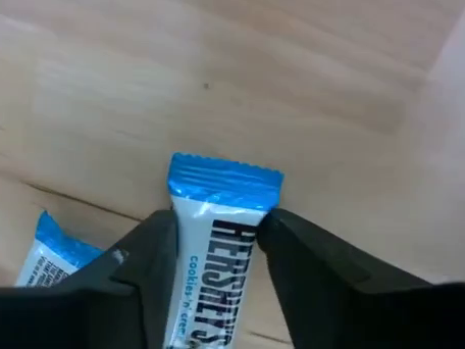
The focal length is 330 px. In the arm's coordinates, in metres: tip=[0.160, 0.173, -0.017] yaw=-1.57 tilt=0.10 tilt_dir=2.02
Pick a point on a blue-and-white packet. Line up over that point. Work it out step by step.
Blue-and-white packet: pixel (223, 238)
Spot straight below the gripper: (228, 218)
Error right in the picture ≈ -0.001 m
Error up in the picture ≈ 0.000 m
Picture right, in the arm's axes = (cos(yaw), sin(yaw)) = (cos(-1.57), sin(-1.57)) = (0.001, -1.000)
Picture up, in the arm's axes = (-sin(yaw), cos(yaw)) = (1.000, 0.001)
Move = error right × picture right + error up × picture up = -0.001 × (0.001, -1.000) + 0.000 × (1.000, 0.001) = (0.000, 0.001) m
Target = tip + move = (0.160, 0.173) + (0.000, 0.001) = (0.160, 0.174) m
Length of the move = √(0.000² + 0.001²) = 0.001 m
Lined up before moving (within 0.02 m)? 0.001 < 0.02, so yes
